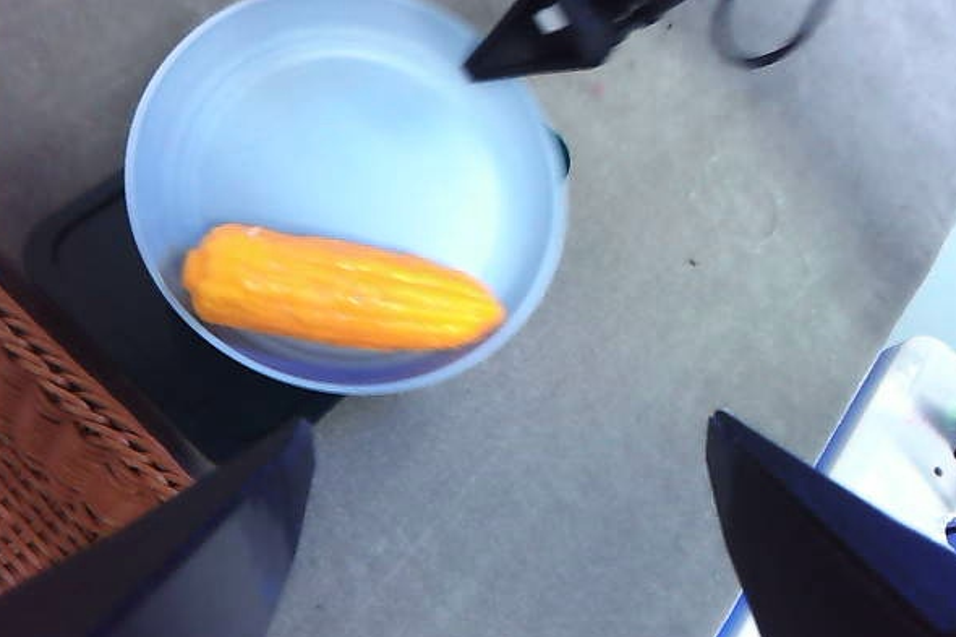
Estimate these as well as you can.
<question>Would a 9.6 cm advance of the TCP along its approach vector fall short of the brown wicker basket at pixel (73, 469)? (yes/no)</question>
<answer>yes</answer>
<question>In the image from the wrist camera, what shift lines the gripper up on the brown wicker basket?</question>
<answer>left 18.5 cm; down 12.0 cm</answer>
